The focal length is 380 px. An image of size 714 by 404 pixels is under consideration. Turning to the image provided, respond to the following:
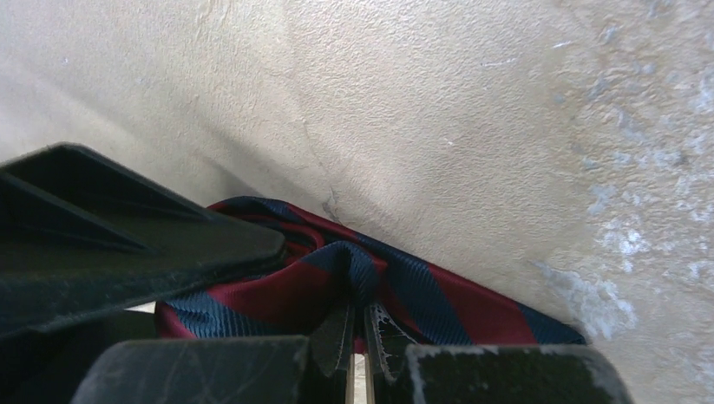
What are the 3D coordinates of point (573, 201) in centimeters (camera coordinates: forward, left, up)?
(9.8, -5.8, 0.0)

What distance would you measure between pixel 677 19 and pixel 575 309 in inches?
3.15

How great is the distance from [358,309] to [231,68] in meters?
0.096

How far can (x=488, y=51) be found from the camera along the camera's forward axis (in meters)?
0.092

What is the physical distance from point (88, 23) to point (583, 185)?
20.0 centimetres

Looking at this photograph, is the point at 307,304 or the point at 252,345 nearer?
the point at 252,345

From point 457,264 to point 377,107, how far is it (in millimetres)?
58

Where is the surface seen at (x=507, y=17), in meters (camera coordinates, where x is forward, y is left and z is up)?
(0.087, -0.035, 0.043)

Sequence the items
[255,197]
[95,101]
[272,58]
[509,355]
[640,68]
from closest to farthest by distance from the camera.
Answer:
1. [509,355]
2. [640,68]
3. [272,58]
4. [255,197]
5. [95,101]

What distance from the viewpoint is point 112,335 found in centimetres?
14.6

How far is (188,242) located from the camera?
4.66 inches

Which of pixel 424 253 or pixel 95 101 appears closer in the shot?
pixel 424 253

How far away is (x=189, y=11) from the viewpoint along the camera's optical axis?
13.3cm

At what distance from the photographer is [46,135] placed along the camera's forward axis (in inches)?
9.16

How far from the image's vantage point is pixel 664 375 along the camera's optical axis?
10.8 centimetres

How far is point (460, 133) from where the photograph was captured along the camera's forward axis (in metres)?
0.105

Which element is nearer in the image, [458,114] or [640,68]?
[640,68]

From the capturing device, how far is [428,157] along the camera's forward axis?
4.48 inches

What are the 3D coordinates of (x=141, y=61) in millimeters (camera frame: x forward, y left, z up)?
(158, 89, 58)

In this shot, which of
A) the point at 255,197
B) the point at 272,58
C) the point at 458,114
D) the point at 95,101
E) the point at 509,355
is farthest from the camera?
the point at 95,101

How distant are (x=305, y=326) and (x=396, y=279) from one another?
0.115 feet

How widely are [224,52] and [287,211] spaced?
0.062 metres

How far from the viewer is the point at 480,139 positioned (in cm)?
10.3
